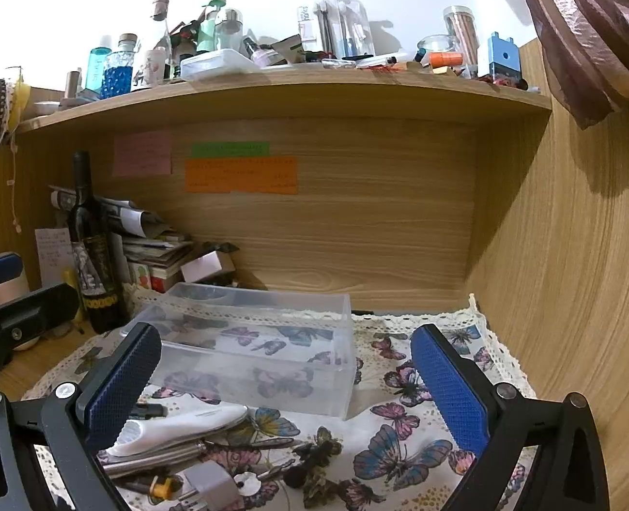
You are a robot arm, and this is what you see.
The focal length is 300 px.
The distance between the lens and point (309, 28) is 375 mm.
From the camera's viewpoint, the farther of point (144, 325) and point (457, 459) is point (457, 459).
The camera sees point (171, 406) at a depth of 273 mm.
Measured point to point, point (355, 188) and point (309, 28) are 282 mm apart.
